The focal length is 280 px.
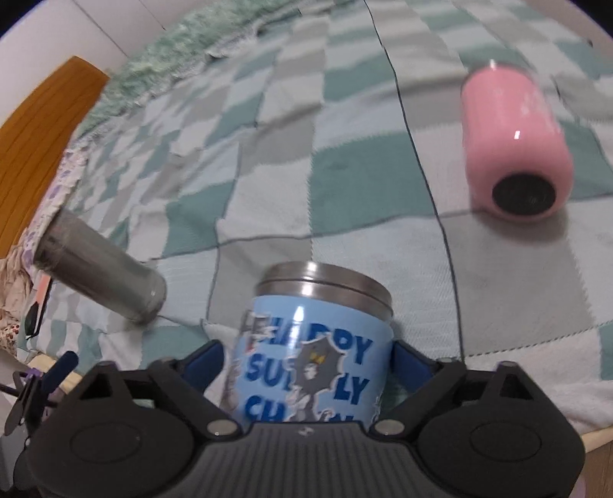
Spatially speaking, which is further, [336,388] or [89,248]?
[89,248]

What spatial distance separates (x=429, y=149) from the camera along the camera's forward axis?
0.221 metres

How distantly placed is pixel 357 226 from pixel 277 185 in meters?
0.103

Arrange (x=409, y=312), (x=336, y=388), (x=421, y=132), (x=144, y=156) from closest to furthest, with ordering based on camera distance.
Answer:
(x=336, y=388) < (x=409, y=312) < (x=421, y=132) < (x=144, y=156)

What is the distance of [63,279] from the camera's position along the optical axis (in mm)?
195

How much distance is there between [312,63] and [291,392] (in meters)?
0.493

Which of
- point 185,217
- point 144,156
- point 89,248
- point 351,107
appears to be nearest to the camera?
point 89,248

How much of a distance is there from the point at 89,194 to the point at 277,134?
67.1cm

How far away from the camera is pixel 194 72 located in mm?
660

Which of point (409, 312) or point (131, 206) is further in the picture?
point (131, 206)

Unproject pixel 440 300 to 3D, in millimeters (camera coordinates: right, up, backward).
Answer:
(85, -15, -168)

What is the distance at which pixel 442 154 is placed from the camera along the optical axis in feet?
0.701

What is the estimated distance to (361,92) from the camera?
0.289m

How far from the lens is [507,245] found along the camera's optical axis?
16.3 centimetres

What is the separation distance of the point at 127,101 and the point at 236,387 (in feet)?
4.116

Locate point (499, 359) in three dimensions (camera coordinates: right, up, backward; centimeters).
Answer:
(11.3, -4.9, -13.5)

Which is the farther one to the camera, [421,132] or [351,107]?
[351,107]

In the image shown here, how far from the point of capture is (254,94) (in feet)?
1.317

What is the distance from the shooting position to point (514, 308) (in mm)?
144

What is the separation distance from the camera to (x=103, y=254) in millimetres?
219

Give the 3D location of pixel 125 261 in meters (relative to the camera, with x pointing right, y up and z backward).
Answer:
(-0.182, 0.015, -0.246)

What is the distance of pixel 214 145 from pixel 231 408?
1.252 ft

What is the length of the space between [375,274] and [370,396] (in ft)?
0.344
